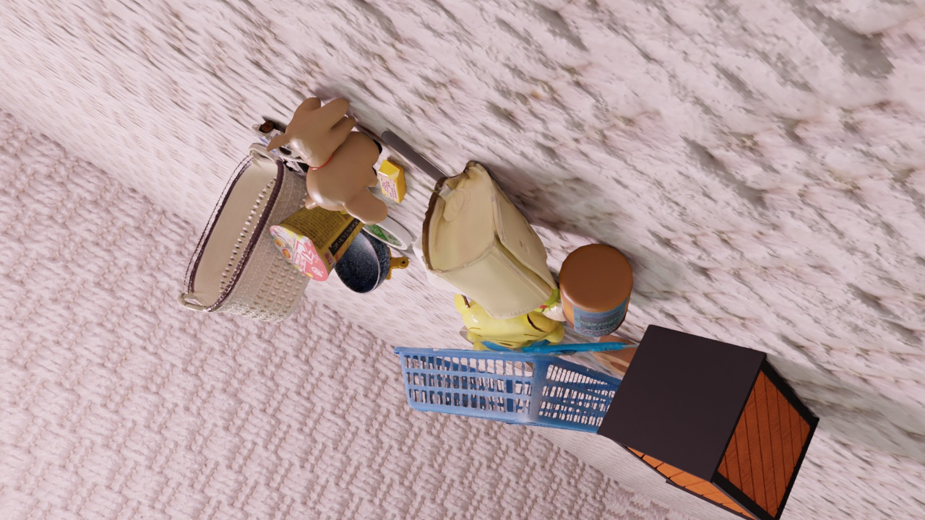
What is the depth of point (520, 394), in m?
0.980
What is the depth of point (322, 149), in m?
0.605
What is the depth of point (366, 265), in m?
1.050
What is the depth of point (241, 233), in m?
0.911
